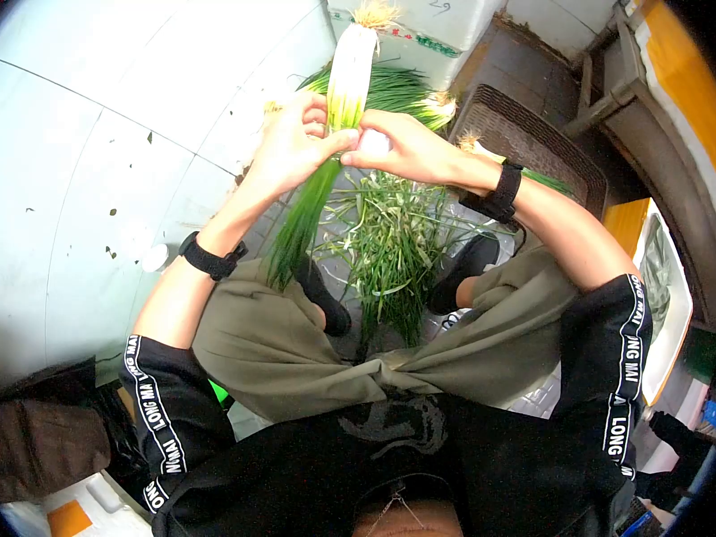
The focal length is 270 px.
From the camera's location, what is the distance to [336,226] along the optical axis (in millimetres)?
799

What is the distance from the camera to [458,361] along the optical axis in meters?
0.369

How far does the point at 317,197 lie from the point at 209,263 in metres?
0.158

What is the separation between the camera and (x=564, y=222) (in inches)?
8.08

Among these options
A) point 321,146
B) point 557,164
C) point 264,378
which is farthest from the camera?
point 557,164

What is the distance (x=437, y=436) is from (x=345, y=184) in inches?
27.20

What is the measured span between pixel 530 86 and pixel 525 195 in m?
0.939

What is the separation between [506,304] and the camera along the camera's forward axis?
31.9 centimetres

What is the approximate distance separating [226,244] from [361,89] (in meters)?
0.218

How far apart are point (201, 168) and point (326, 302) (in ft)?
1.698

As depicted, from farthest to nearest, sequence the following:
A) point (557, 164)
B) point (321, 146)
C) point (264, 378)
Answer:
point (557, 164)
point (264, 378)
point (321, 146)

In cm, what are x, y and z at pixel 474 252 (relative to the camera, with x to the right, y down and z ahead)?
(35.0, -4.8, 77.1)

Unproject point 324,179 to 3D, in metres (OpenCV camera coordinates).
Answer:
(-0.039, -0.108, 0.319)

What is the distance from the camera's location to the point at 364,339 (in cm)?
79.2

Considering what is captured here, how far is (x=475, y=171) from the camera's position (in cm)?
24.6

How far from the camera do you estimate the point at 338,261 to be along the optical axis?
811 mm

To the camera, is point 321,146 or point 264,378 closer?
point 321,146

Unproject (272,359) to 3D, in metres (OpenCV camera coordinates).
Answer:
(-0.120, 0.129, 0.360)

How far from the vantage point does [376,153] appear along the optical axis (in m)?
0.285

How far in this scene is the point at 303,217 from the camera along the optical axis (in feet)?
1.152

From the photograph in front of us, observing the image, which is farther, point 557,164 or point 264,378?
point 557,164

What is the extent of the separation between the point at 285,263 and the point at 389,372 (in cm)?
24.1
